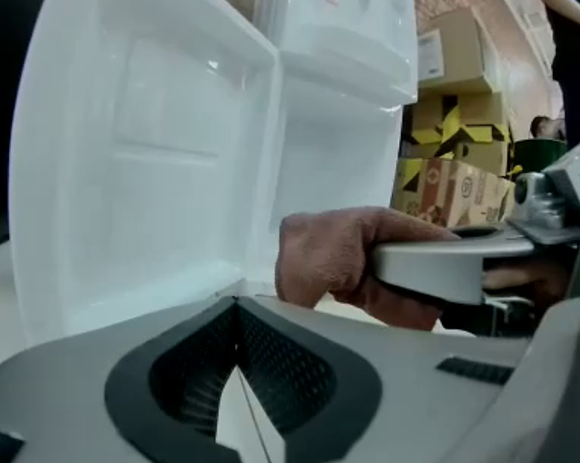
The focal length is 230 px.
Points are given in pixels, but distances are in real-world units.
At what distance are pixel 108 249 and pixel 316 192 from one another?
0.493 metres

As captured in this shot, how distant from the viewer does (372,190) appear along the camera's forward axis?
49.7cm

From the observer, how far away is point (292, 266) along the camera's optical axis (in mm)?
157

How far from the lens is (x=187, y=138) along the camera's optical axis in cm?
22.2

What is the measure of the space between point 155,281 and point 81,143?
0.172 m

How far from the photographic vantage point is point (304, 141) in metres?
0.535

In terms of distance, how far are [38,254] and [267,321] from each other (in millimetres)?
154

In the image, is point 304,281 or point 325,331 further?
point 304,281

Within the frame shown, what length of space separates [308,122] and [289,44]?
0.252m

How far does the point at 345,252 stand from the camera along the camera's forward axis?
156mm

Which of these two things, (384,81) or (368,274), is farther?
(384,81)

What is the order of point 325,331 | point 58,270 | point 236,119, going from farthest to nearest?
point 236,119 > point 58,270 > point 325,331

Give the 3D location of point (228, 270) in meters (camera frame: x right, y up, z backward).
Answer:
(-0.090, -0.061, -0.336)

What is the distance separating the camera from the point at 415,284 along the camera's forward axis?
145 mm

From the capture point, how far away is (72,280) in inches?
5.44

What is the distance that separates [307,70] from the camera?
309 millimetres

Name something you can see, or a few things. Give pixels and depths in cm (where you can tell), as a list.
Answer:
- person [577, 2]
- cloth [342, 254]: 15.6 cm

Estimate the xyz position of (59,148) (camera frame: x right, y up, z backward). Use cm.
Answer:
(-14.6, 4.8, -9.5)
